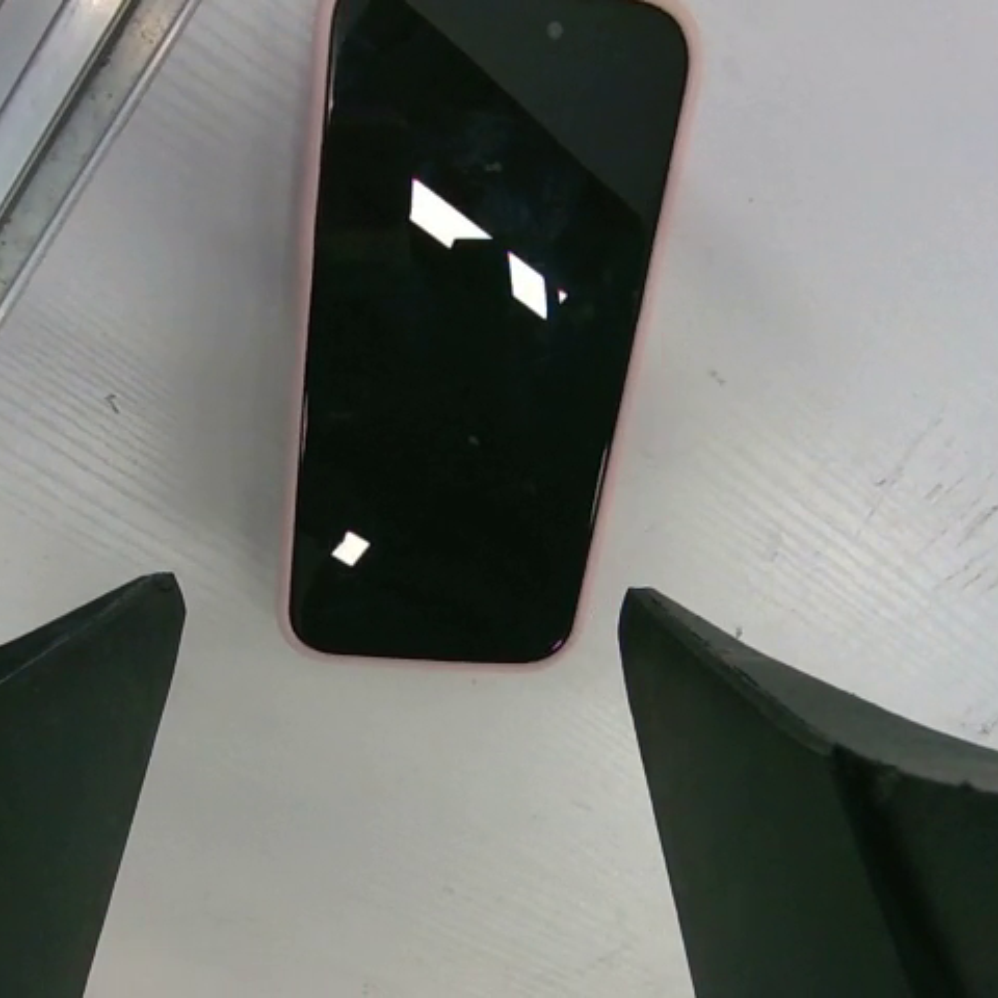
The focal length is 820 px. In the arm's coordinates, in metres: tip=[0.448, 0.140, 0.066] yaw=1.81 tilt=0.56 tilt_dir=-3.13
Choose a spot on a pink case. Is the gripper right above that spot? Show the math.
Pink case: at (310, 167)
Spot straight below the gripper: (379, 518)
Gap right in the picture ≈ -0.012 m
Gap up in the picture ≈ 0.076 m
Picture right, in the arm's axes = (cos(yaw), sin(yaw)) = (cos(1.81), sin(1.81)) = (-0.237, 0.972)
Picture up, in the arm's axes = (-sin(yaw), cos(yaw)) = (-0.972, -0.237)
Move = gap right × picture right + gap up × picture up = -0.012 × (-0.237, 0.972) + 0.076 × (-0.972, -0.237) = (-0.071, -0.030) m
Target = tip + move = (0.448, 0.140) + (-0.071, -0.030) = (0.377, 0.110) m
Distance to move = √((-0.071)² + (-0.030)²) = 0.077 m
Lined up (within 0.02 m)? 0.077 ≥ 0.02, so no
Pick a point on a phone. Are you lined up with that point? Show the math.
Phone: at (495, 136)
Spot straight below the gripper: (379, 518)
Gap right in the picture ≈ 0.025 m
Gap up in the picture ≈ 0.081 m
Picture right, in the arm's axes = (cos(yaw), sin(yaw)) = (cos(1.81), sin(1.81)) = (-0.237, 0.972)
Picture up, in the arm's axes = (-sin(yaw), cos(yaw)) = (-0.972, -0.237)
Move = gap right × picture right + gap up × picture up = 0.025 × (-0.237, 0.972) + 0.081 × (-0.972, -0.237) = (-0.085, 0.005) m
Target = tip + move = (0.448, 0.140) + (-0.085, 0.005) = (0.363, 0.145) m
Distance to move = √((-0.085)² + 0.005²) = 0.085 m
Lined up (within 0.02 m)? 0.085 ≥ 0.02, so no
